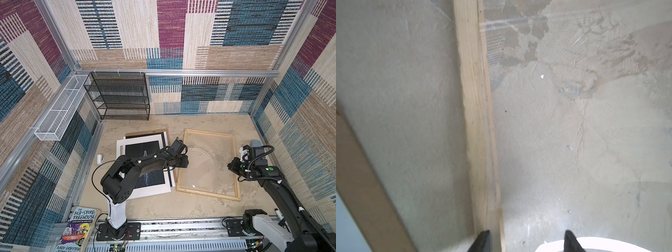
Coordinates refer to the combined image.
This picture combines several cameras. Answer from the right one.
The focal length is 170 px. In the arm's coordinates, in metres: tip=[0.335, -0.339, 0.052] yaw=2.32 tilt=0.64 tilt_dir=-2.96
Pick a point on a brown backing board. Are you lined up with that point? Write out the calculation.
Brown backing board: at (347, 168)
Spot straight below the gripper: (507, 219)
Error right in the picture: about -0.091 m
Error up in the picture: about 0.038 m
Picture right, in the arm's axes = (cos(yaw), sin(yaw)) = (cos(2.32), sin(2.32)) = (-0.681, 0.732)
Picture up, in the arm's axes = (-sin(yaw), cos(yaw)) = (-0.732, -0.681)
Move = error right * picture right + error up * picture up = -0.091 * (-0.681, 0.732) + 0.038 * (-0.732, -0.681) = (0.034, -0.092) m
Target = tip + move = (0.335, -0.339) + (0.034, -0.092) = (0.369, -0.431) m
Distance to move = sqrt(0.034^2 + (-0.092)^2) = 0.098 m
Lined up (within 0.02 m)? 0.098 >= 0.02, so no
